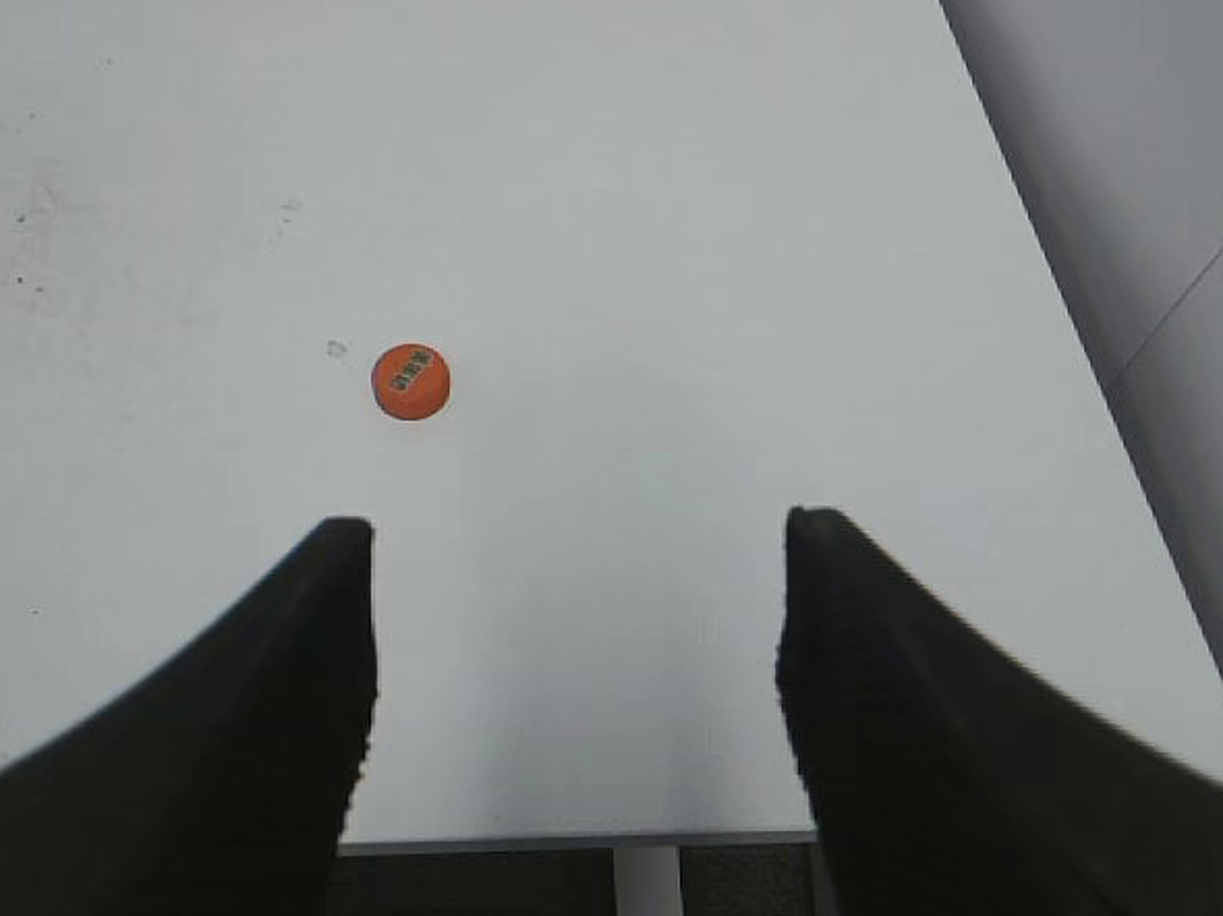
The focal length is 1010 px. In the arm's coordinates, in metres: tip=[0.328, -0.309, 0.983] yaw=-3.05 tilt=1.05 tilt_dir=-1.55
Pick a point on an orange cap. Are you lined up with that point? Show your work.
Orange cap: pixel (413, 382)
Where the gripper would land if lowered vertically: (495, 903)
Gap right in the image ≈ -0.037 m
Gap up in the image ≈ 0.173 m
Image right, in the arm's axes = (cos(yaw), sin(yaw)) = (cos(-3.05), sin(-3.05)) = (-0.996, -0.091)
Image up, in the arm's axes = (-sin(yaw), cos(yaw)) = (0.091, -0.996)
Move = gap right × image right + gap up × image up = -0.037 × (-0.996, -0.091) + 0.173 × (0.091, -0.996) = (0.053, -0.169) m
New position = tip + move = (0.328, -0.309) + (0.053, -0.169) = (0.381, -0.478) m
Length of the move = √(0.053² + (-0.169)²) = 0.177 m
Lined up (within 0.02 m)? 0.177 ≥ 0.02, so no
